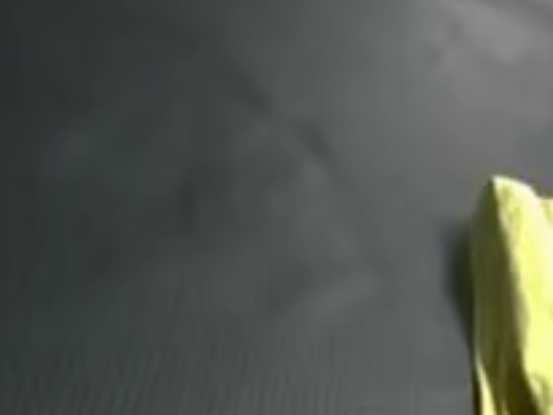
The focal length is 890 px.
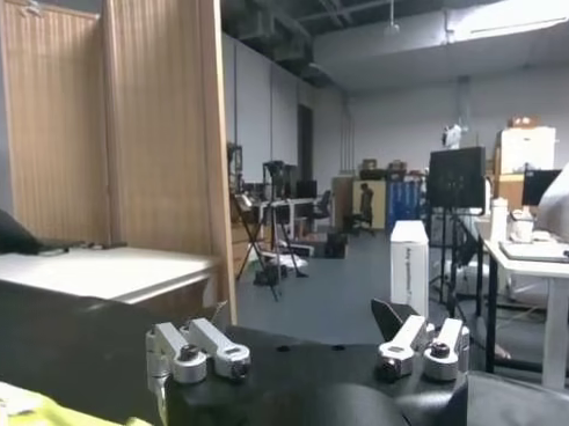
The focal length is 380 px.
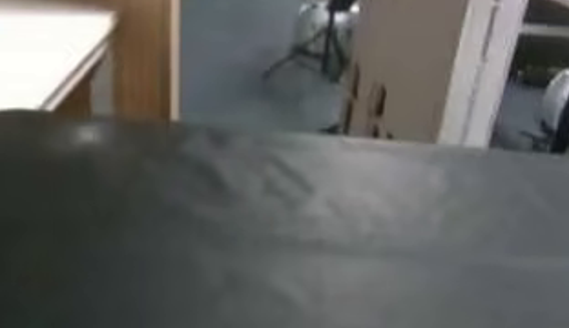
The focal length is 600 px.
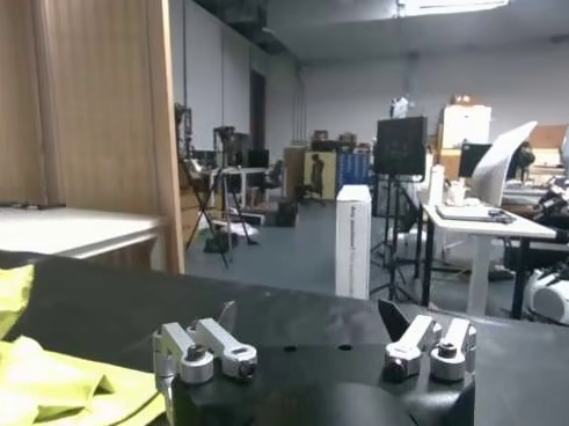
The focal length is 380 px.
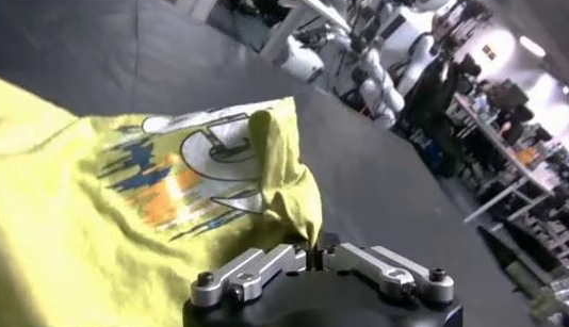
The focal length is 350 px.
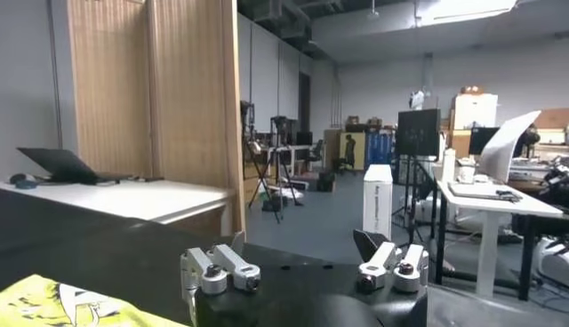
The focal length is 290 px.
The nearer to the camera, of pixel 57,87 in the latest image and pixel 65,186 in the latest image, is pixel 65,186 in the latest image.
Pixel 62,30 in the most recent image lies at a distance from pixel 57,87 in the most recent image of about 0.651 m.
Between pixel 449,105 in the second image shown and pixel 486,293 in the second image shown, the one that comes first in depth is pixel 486,293 in the second image shown.
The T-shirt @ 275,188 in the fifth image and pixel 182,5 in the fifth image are 1.036 m apart.
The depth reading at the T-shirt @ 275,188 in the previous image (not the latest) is 0.258 m.
